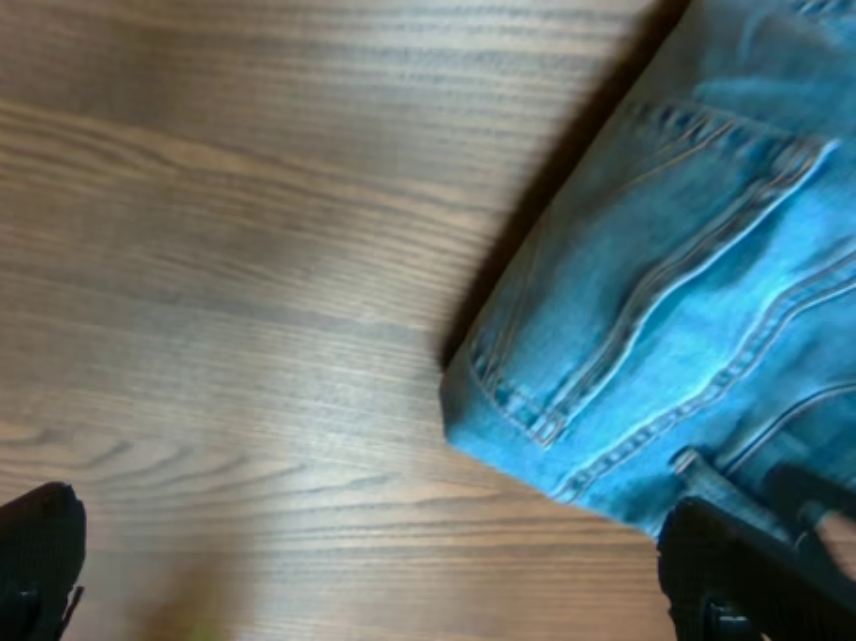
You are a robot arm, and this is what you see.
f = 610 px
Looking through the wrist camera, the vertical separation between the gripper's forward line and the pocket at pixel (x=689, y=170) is 0.018 meters up.
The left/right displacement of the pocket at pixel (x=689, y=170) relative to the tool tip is 0.117 meters to the right.
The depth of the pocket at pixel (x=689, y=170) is 0.226 meters.
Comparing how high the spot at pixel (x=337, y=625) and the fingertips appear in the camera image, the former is lower.
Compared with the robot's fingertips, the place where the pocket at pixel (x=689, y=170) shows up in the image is higher.
